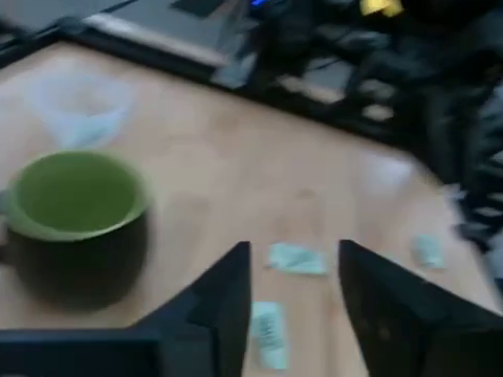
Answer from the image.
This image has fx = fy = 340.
Prompt: Suppose a fan blew on the dark green mug from the side that faces the centre of the picture. Which way would it get pushed, left or right?
Response: Left.

Prompt: Tallying items from right to left across the image, does the dark green mug get tallied before the pale green packet at 269,324?
Response: No.

